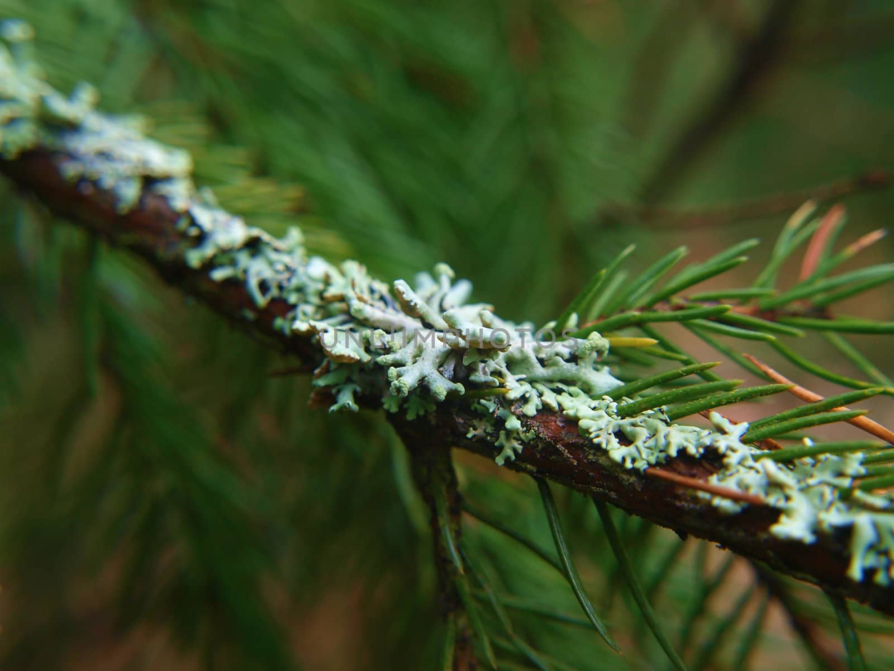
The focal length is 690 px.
Can you estimate how long the pine needle located at (570, 563) is, in centimeters? Roughly is fine. Reply in plain English.
In real life, the pine needle located at (570, 563) is about 2 cm long.
What's the z-distance of the pine needle located at (570, 563) from the camera, in centimeters? Roughly is fine. Reply in plain English.
Measured from the camera, the pine needle located at (570, 563) is 7 cm away.
